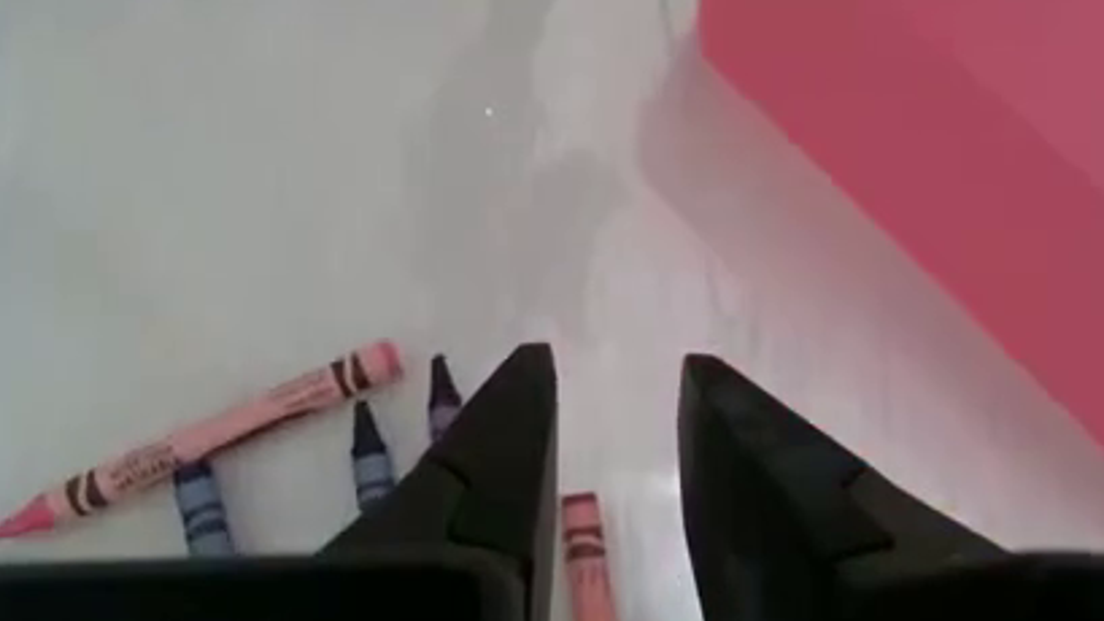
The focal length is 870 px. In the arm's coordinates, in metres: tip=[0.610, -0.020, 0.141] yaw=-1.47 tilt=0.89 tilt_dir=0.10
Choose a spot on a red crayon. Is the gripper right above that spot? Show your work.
Red crayon: at (587, 598)
Spot straight below the gripper: (581, 540)
Offset right in the image ≈ 0.001 m
Offset up in the image ≈ -0.011 m
Image right, in the arm's axes = (cos(yaw), sin(yaw)) = (cos(-1.47), sin(-1.47)) = (0.101, -0.995)
Image up, in the arm's axes = (-sin(yaw), cos(yaw)) = (0.995, 0.101)
Move = offset right × image right + offset up × image up = 0.001 × (0.101, -0.995) + (-0.011) × (0.995, 0.101) = (-0.011, -0.002) m
New position = tip + move = (0.610, -0.020) + (-0.011, -0.002) = (0.599, -0.022) m
Distance to move = √((-0.011)² + (-0.002)²) = 0.011 m
Lined up (within 0.02 m)? 0.011 < 0.02, so yes
